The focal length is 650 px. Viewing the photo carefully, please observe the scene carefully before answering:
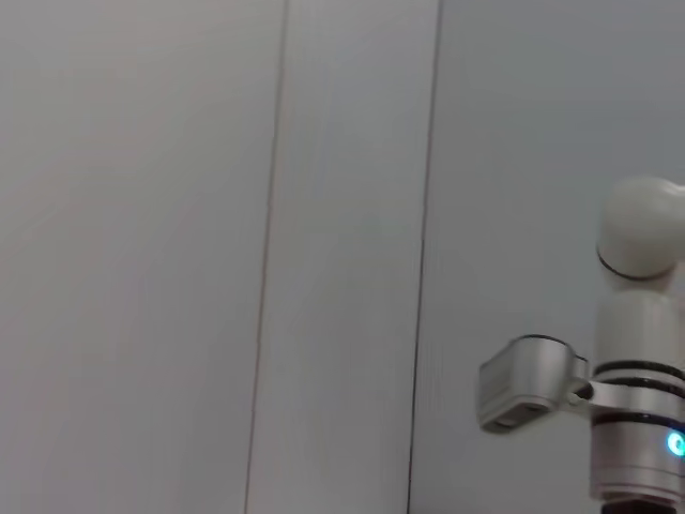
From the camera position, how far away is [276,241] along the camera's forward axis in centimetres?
64.1

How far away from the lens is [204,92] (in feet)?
1.78

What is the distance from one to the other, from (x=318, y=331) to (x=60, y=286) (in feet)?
1.10

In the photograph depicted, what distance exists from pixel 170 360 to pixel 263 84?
274mm

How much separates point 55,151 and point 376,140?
1.592 feet

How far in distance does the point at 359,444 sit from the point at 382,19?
535mm

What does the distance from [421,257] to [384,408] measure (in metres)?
0.24

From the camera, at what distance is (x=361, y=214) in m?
0.80

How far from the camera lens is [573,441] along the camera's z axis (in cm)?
85.0

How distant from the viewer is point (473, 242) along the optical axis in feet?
3.12

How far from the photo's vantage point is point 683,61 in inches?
34.29

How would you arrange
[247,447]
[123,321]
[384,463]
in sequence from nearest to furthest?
1. [123,321]
2. [247,447]
3. [384,463]

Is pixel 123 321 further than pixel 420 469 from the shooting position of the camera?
No

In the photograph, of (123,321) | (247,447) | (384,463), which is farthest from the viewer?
(384,463)

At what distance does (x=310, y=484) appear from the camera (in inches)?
27.32

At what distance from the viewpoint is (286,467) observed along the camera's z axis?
25.71 inches

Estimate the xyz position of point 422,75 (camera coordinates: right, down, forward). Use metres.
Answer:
(0.127, -0.271, 0.960)

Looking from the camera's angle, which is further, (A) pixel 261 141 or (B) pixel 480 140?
(B) pixel 480 140

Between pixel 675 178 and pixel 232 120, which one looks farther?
pixel 675 178

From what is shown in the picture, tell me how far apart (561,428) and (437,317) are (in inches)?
8.70

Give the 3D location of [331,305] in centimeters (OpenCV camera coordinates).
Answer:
(-0.5, 5.2, 73.5)

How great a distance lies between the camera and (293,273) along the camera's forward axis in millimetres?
670

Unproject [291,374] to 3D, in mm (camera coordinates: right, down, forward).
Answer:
(-44, 116, 662)
